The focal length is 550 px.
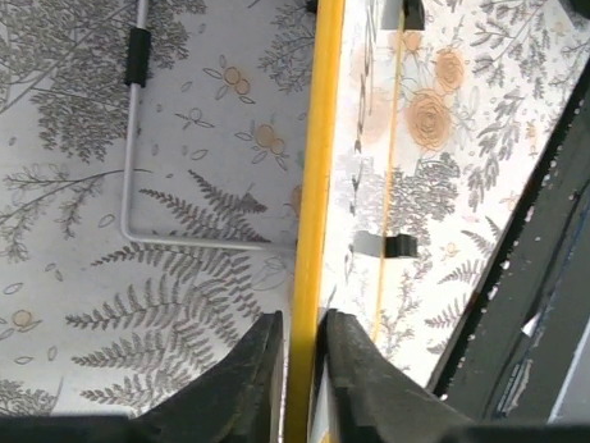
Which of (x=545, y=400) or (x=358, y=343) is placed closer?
(x=358, y=343)

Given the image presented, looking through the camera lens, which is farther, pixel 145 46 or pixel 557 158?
pixel 557 158

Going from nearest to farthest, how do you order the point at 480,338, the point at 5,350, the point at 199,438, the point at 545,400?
the point at 199,438 < the point at 5,350 < the point at 480,338 < the point at 545,400

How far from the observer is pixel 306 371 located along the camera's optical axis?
0.123 metres

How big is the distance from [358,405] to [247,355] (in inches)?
1.42

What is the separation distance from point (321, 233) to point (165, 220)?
0.586 feet

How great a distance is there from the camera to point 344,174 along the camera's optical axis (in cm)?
14.4

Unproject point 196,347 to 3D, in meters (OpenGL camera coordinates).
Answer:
(-0.053, -0.068, -0.295)

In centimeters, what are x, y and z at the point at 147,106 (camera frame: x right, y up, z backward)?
(-7.4, 5.8, -28.6)

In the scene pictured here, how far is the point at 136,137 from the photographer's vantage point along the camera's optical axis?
28.2 cm

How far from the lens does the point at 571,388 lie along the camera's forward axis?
45.8cm

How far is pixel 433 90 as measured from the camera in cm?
38.4

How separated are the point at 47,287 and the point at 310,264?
182mm

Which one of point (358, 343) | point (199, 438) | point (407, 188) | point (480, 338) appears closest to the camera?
point (199, 438)

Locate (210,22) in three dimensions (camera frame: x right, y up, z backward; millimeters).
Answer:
(-45, 106, -304)

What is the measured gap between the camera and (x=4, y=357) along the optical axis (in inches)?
9.84

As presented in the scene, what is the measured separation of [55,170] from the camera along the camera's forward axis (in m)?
0.264

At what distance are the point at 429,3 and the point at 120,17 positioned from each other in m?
0.212

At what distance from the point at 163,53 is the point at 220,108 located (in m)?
0.040

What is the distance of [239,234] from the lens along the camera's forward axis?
309 mm

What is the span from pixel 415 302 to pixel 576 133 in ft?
0.740

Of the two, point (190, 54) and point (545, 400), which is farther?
point (545, 400)

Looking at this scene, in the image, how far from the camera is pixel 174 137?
0.959 ft
